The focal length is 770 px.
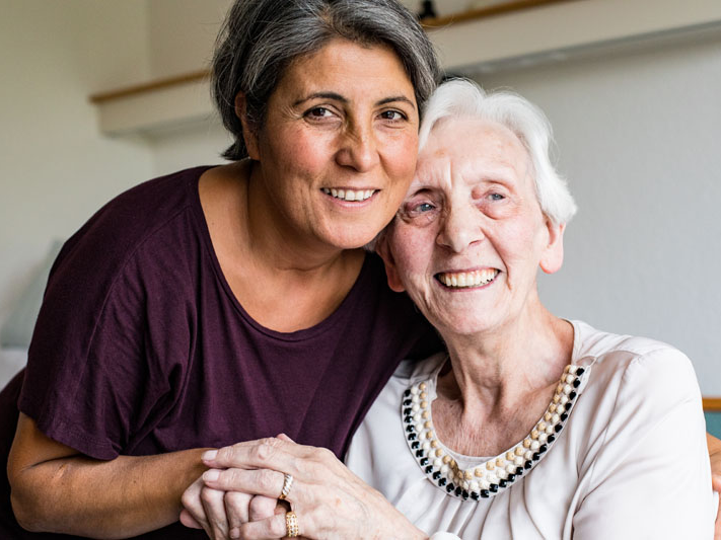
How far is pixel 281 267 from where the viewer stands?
155 centimetres

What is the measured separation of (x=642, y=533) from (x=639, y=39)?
6.79 feet

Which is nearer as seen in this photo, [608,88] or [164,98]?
[608,88]

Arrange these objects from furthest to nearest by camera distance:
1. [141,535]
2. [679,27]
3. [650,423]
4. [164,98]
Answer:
1. [164,98]
2. [679,27]
3. [141,535]
4. [650,423]

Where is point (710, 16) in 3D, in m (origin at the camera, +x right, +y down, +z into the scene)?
(1.16, -0.84, 2.57)

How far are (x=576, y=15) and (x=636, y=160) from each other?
2.02ft

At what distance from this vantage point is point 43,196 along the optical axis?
419cm

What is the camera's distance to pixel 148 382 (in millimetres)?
1393

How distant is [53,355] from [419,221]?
71cm

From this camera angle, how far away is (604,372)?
1338mm

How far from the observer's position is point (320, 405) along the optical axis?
160cm

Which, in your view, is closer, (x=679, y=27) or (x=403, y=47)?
(x=403, y=47)

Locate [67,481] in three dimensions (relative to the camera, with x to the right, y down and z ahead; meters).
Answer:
(-0.51, 0.37, 1.35)

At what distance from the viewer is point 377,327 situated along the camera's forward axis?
165 cm

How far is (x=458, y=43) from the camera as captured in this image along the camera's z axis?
9.99ft

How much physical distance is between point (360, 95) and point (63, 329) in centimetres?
66

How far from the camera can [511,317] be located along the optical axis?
1.44m

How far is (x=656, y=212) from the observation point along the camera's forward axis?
296cm

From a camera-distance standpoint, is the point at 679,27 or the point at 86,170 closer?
the point at 679,27

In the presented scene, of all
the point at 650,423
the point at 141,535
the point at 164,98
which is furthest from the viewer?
the point at 164,98

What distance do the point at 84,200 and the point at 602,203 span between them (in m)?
2.90

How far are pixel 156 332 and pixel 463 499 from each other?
25.2 inches

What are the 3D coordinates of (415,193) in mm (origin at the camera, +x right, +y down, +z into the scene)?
(105, -148, 1484)
